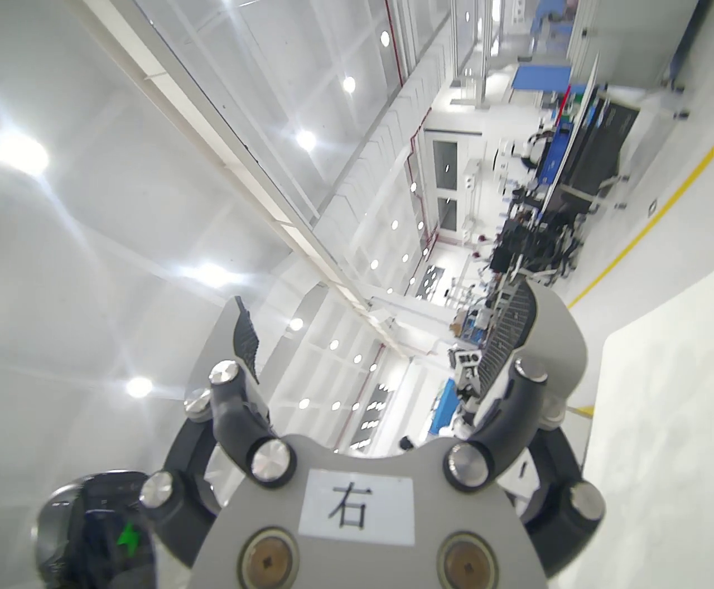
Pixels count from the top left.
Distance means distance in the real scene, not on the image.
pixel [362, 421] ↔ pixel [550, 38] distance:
7.18m
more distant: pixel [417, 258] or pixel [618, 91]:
Pixel [417, 258]
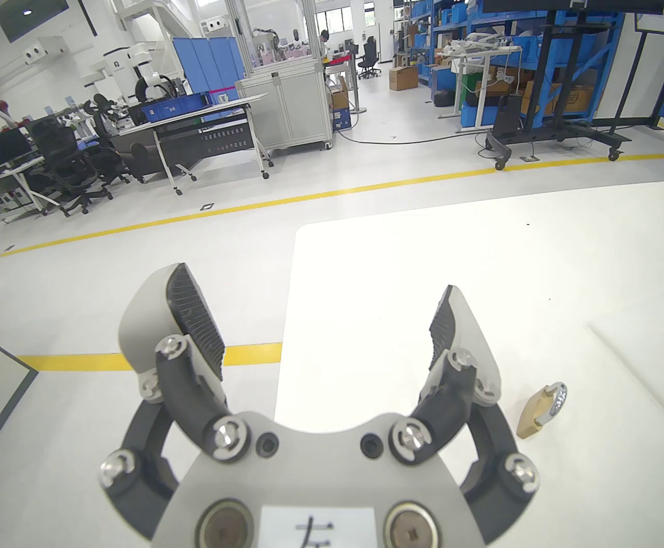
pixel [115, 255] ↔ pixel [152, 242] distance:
0.33m
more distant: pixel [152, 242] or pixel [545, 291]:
Pixel [152, 242]
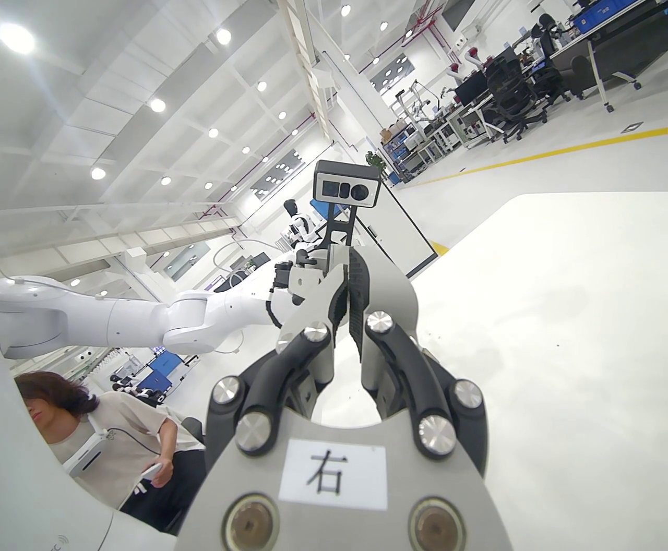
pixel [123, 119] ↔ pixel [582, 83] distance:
6.29m
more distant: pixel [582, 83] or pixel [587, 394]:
Pixel [582, 83]
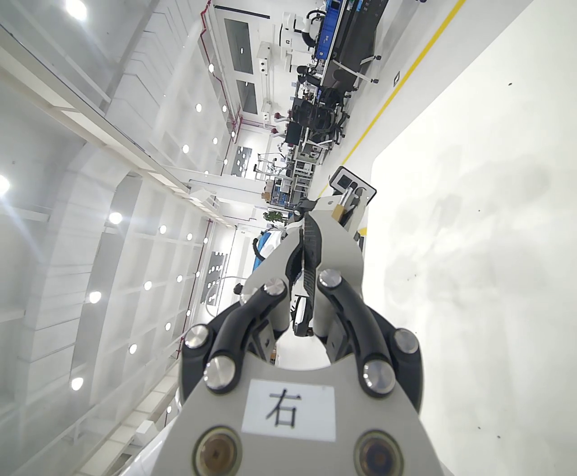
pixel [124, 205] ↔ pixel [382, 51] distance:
4.69m
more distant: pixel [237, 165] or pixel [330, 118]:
Pixel [237, 165]
